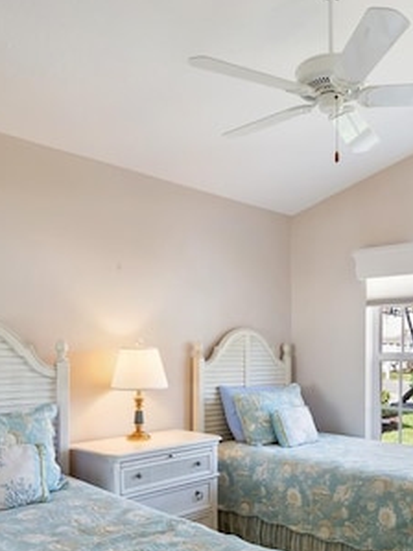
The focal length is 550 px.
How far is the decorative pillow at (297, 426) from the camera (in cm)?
360.5
